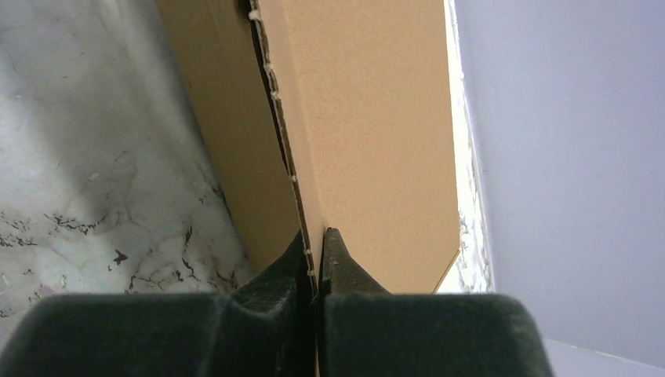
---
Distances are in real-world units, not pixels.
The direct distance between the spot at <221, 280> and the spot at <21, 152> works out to 0.110 metres.
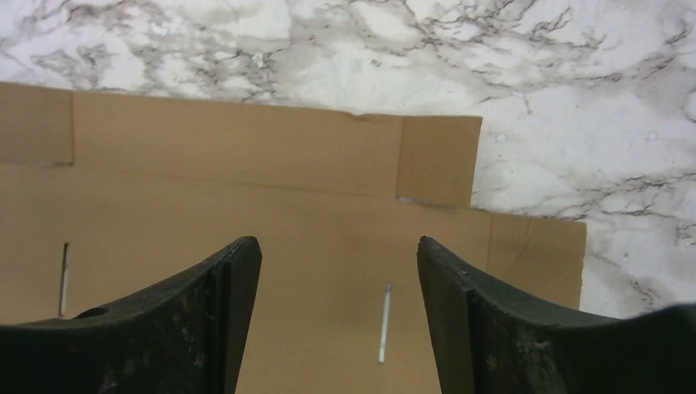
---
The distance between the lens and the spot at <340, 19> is 0.268 metres.
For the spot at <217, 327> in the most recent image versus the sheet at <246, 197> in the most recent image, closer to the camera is the spot at <217, 327> in the most recent image.
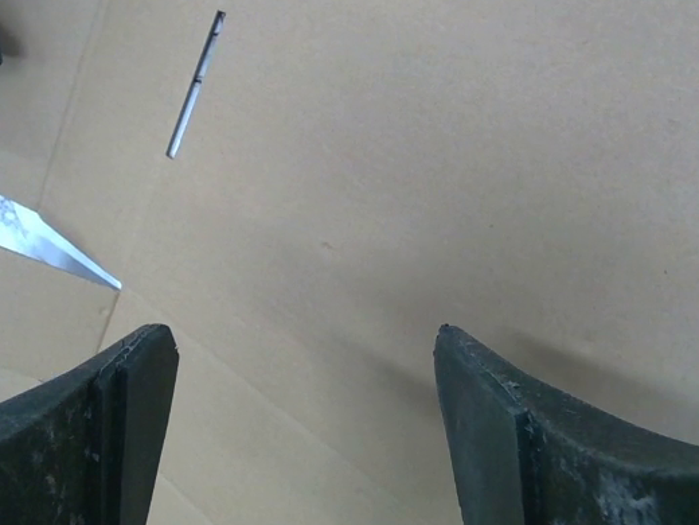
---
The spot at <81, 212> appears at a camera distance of 0.260 metres.
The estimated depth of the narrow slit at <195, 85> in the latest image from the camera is 0.229 metres.
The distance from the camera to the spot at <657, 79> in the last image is 0.161 metres.
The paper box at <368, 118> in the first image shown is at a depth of 0.196 metres.
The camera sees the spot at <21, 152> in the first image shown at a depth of 0.129 metres.
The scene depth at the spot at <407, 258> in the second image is 0.260 metres.
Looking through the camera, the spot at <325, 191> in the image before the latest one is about 0.266 metres away.
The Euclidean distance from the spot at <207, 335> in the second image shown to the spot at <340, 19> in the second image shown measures 0.247 metres.
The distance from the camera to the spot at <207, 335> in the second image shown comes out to 0.095 metres.
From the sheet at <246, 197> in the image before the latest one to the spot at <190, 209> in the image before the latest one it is 0.046 metres.
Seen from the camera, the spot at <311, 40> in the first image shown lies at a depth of 0.160 metres.
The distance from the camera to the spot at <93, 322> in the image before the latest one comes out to 0.059 metres.
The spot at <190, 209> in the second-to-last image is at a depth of 0.275 metres.
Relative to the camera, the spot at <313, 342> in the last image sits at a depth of 0.209 metres.
